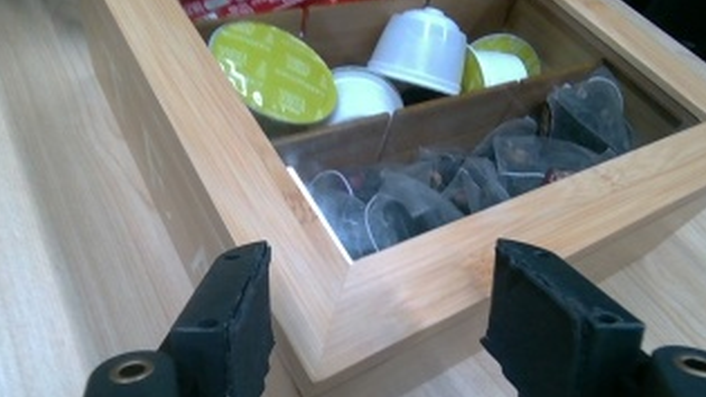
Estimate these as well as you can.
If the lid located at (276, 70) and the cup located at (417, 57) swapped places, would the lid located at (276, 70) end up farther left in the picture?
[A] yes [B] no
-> B
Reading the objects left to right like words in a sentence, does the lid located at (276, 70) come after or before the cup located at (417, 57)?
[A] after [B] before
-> B
